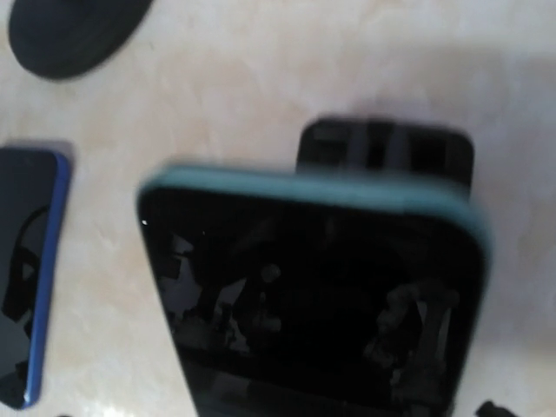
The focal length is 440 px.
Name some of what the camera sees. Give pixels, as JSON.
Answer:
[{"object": "stand", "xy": [387, 147]}, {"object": "phone", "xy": [321, 295]}]

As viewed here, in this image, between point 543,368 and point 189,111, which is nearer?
point 543,368

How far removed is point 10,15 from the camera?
0.254 m

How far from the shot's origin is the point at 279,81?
197 mm

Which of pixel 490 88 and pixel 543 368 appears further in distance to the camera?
pixel 490 88

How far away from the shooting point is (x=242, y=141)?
198mm

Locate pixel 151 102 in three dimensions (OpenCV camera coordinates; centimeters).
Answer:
(-6.2, -5.4, 21.7)

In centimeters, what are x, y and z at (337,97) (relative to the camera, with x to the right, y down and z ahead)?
(2.7, -4.8, 18.7)

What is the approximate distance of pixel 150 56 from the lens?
0.223 m

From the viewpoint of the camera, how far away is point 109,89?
0.749ft

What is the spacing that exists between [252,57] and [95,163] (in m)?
0.099

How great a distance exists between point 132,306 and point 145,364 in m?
0.028

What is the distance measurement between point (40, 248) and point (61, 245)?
11mm

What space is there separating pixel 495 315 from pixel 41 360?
0.221 meters

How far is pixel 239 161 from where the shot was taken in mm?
197

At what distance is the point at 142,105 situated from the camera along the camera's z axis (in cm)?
21.9

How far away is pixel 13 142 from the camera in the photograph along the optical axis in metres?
0.248

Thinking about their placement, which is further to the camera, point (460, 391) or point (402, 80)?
point (402, 80)
